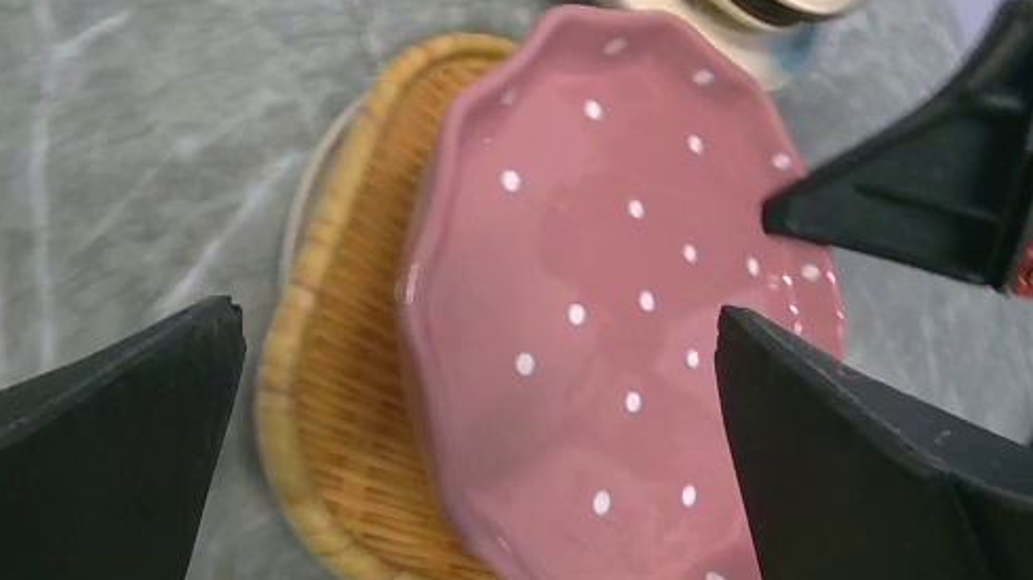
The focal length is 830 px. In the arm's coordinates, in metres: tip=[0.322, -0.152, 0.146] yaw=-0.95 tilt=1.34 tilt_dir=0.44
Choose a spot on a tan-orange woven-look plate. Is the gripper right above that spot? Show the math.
Tan-orange woven-look plate: pixel (336, 443)
Going straight down, the gripper lands at: (267, 398)
Error right in the image ≈ 0.024 m
Error up in the image ≈ -0.010 m
Image right, in the arm's axes = (cos(yaw), sin(yaw)) = (cos(-0.95), sin(-0.95)) = (0.582, -0.813)
Image up, in the arm's axes = (-sin(yaw), cos(yaw)) = (0.813, 0.582)
Move = error right · image right + error up · image up = 0.024 · (0.582, -0.813) + (-0.010) · (0.813, 0.582) = (0.006, -0.025) m
New position = tip + move = (0.322, -0.152) + (0.006, -0.025) = (0.328, -0.177) m
Length of the move = √(0.006² + (-0.025)²) = 0.026 m
Lined up (within 0.02 m)? 0.026 ≥ 0.02, so no
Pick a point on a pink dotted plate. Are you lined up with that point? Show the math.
Pink dotted plate: pixel (585, 233)
Going straight down, the gripper lands at: (267, 398)
Error right in the image ≈ 0.074 m
Error up in the image ≈ 0.052 m
Image right, in the arm's axes = (cos(yaw), sin(yaw)) = (cos(-0.95), sin(-0.95)) = (0.582, -0.813)
Image up, in the arm's axes = (-sin(yaw), cos(yaw)) = (0.813, 0.582)
Move = error right · image right + error up · image up = 0.074 · (0.582, -0.813) + 0.052 · (0.813, 0.582) = (0.085, -0.030) m
New position = tip + move = (0.322, -0.152) + (0.085, -0.030) = (0.407, -0.182) m
Length of the move = √(0.085² + (-0.030)²) = 0.090 m
Lined up (within 0.02 m)? 0.090 ≥ 0.02, so no
